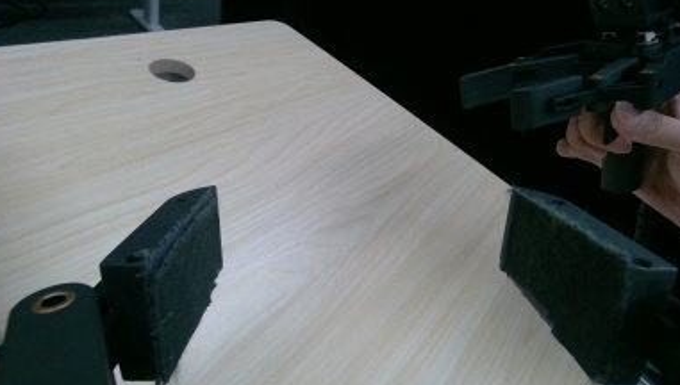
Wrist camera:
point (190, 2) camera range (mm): 2075
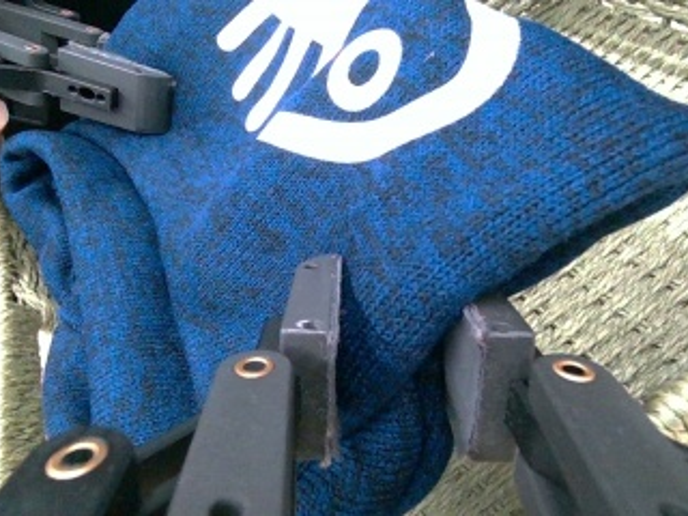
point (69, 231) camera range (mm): 167
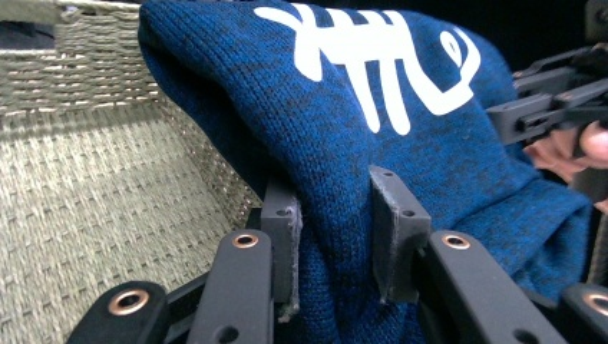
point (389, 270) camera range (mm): 79
